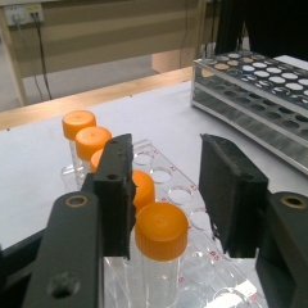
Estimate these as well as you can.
1. Tell me whether the surface at (7, 231) is closer to the camera than the surface at (87, 44). (Y/N)
Y
2. Is the surface at (263, 18) out past 6 feet from the camera? (Y/N)
N
3. How much distance separates the camera from the surface at (93, 47), in feet? No need to be exact. Don't use digits.
five feet
4. Tell me if the surface at (229, 85) is nearer to the camera than 3 feet. (Y/N)
Y
5. How far does the surface at (137, 218) sit from the surface at (229, 85), in feet? No need to be exact. Don't use digits.
one foot
